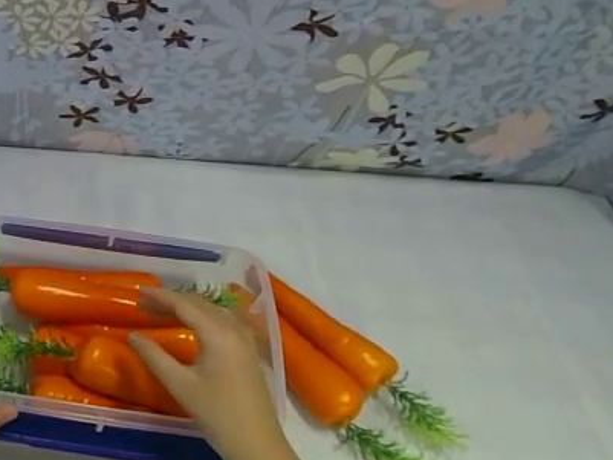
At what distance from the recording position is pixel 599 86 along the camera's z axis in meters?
0.80

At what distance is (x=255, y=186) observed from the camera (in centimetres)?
83.4

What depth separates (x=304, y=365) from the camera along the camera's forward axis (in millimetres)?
671

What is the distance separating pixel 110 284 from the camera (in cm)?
61.1

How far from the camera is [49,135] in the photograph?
74.9cm

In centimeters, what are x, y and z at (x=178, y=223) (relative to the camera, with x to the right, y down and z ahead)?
(-12.1, -0.4, 75.7)

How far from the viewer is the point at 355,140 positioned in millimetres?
804

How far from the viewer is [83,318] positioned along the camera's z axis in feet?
1.89

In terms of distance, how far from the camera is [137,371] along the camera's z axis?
56.0 cm

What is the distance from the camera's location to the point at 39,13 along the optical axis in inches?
22.15
